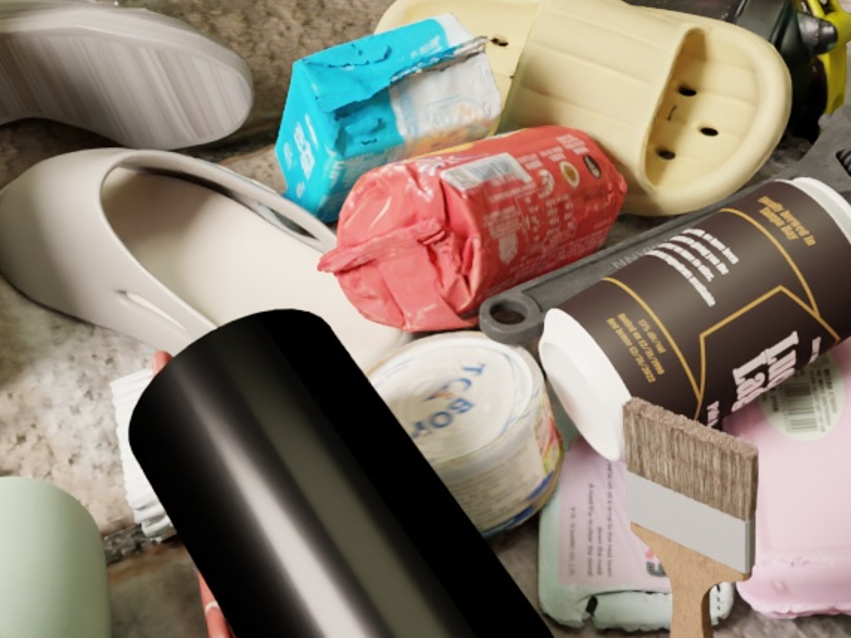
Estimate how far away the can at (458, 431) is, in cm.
55.8
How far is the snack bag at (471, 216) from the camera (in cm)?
63.5
